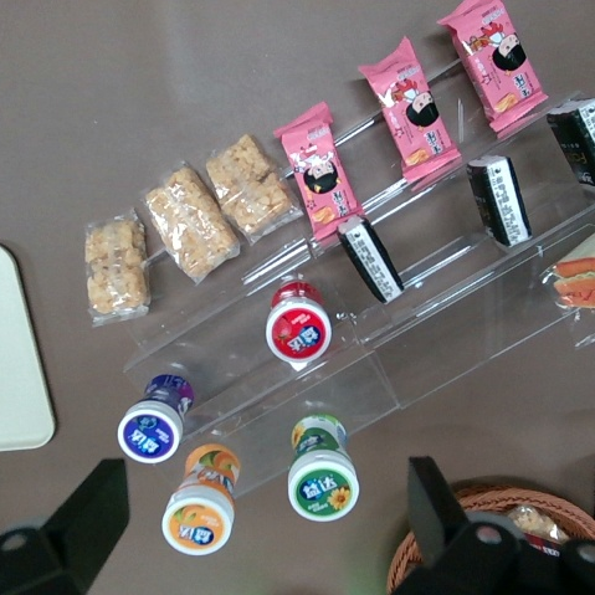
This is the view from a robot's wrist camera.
**Question:** Given a 30 mm finger opening, is the orange-lidded bottle narrow enough? True or false?
**Answer:** false

**Question:** Which side of the image would the green gum move toward on its way to the orange-lidded bottle, the left or the right?
**Answer:** left

